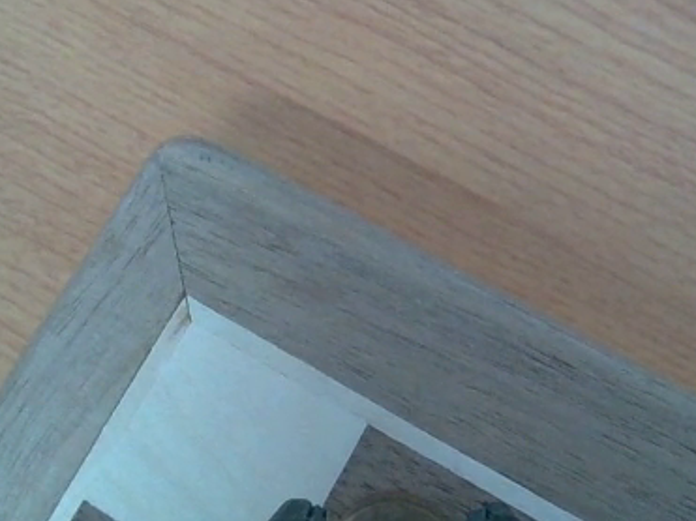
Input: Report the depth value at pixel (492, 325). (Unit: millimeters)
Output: Looks like 106 mm.
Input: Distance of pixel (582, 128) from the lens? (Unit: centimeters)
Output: Pixel (582, 128) sits about 13.6 cm away.
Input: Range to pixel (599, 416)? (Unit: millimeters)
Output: That's 101 mm.
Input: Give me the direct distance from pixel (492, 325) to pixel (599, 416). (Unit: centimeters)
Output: Straight line: 2.0 cm.
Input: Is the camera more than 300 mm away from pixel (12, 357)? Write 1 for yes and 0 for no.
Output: 0
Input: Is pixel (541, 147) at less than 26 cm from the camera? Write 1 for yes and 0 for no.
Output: 1
